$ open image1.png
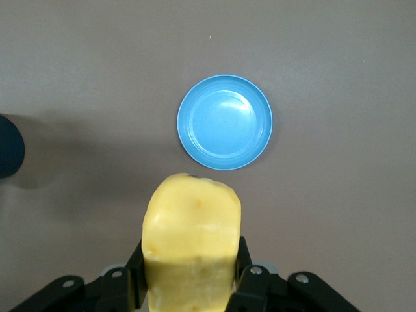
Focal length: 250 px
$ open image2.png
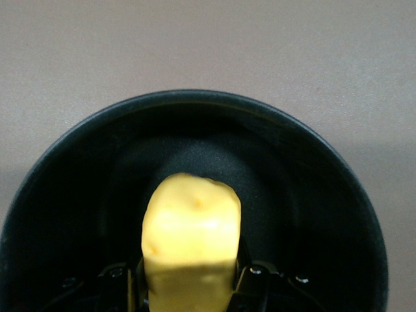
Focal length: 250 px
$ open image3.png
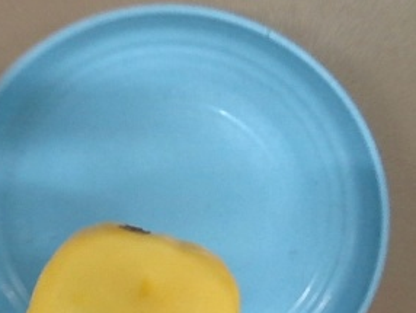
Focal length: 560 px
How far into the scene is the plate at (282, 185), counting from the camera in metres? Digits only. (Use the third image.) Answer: 0.268
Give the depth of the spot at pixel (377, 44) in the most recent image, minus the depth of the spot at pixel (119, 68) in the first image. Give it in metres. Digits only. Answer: -0.276
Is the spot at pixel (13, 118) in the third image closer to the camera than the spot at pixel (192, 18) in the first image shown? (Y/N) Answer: Y
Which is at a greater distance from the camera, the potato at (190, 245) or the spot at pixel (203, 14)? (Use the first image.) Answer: spot at pixel (203, 14)
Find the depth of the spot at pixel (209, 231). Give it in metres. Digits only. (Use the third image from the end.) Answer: 0.127
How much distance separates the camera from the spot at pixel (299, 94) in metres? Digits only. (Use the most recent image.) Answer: 0.254
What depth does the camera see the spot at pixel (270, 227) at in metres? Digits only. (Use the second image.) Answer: 0.190
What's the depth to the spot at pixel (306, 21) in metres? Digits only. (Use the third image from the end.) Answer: 0.498
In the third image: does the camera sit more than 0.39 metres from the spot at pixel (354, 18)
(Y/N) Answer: N
